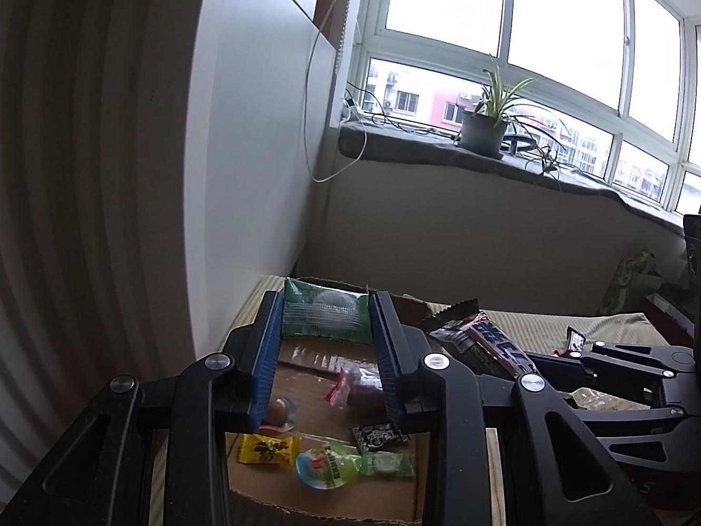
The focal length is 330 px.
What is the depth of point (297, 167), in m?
0.59
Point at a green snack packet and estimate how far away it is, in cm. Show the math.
Location: (325, 312)
Opposite edges: (325, 338), (330, 288)
Span in the image = sqrt((330 - 325)^2 + (338 - 288)^2) = 50 px
Actual span ≈ 2.0 cm
Depth = focal length * actual span / span in the image = 330 * 2.0 / 50 = 13.2 cm
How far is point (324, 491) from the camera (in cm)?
18.1
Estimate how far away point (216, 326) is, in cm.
31.4
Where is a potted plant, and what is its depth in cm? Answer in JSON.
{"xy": [484, 127], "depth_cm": 81.2}
